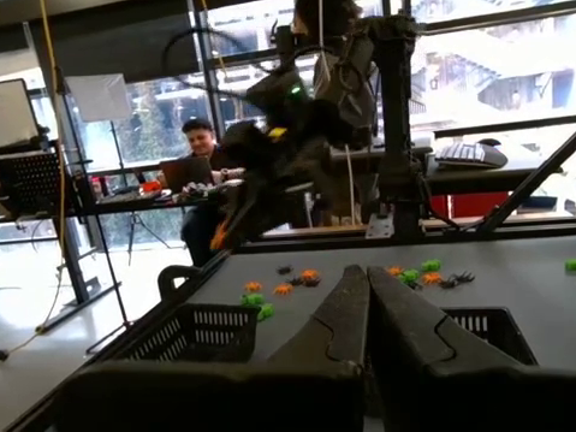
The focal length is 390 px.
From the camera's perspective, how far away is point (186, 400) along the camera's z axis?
36 mm

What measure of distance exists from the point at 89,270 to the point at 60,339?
77.1 centimetres

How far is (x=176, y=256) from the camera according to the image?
3563 mm

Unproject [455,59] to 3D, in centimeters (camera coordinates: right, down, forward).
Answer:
(140.4, -131.4, 317.2)

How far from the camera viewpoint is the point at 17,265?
12.350 ft

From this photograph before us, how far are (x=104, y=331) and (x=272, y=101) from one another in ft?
8.308

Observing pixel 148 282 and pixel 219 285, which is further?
pixel 148 282

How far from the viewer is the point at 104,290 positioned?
3.140 metres

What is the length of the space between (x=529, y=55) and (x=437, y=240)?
10.405ft

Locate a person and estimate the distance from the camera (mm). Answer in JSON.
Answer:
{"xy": [200, 149], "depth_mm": 2744}

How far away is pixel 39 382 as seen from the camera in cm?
210.5

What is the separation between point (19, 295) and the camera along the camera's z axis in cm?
340.6

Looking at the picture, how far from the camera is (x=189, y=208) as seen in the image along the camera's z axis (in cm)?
294.5

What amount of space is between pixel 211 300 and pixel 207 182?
6.559 feet

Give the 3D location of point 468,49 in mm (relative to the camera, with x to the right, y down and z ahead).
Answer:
(1497, -1379, 3125)

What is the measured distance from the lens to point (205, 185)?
246.3 cm

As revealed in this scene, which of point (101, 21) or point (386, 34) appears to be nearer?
point (386, 34)

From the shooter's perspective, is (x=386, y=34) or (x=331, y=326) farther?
(x=386, y=34)
